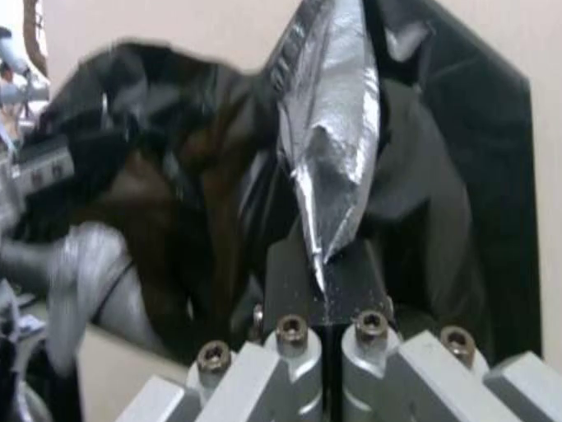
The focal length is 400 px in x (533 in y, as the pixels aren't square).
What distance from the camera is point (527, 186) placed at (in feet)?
1.15

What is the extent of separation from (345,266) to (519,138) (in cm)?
30.9

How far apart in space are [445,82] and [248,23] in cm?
22.9

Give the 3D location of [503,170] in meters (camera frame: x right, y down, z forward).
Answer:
(0.199, -0.027, 0.353)

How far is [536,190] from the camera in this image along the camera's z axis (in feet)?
1.17

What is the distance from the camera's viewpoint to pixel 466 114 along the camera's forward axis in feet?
1.17

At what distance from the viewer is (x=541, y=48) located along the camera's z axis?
334 millimetres

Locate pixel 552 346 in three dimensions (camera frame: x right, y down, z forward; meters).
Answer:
(0.255, 0.095, 0.373)

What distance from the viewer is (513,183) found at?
13.88 inches

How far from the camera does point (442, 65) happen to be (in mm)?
354

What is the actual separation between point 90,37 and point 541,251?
0.63 metres

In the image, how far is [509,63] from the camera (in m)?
0.35

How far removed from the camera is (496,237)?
36.3cm

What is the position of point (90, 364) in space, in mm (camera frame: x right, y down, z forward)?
(-350, 212, 742)

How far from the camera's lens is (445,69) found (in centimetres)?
35.7
